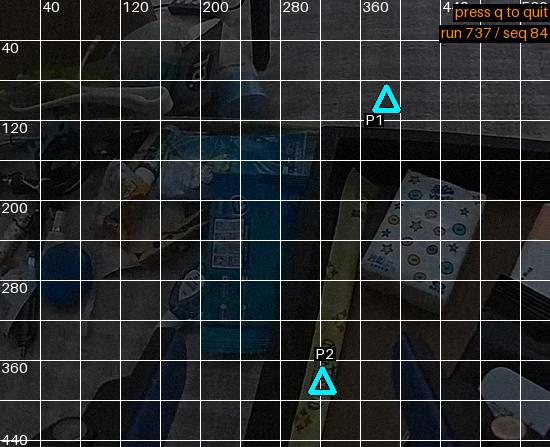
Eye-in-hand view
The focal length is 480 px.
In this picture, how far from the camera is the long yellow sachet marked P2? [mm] 253
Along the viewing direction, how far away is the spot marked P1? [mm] 355
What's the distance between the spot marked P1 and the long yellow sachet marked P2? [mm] 220
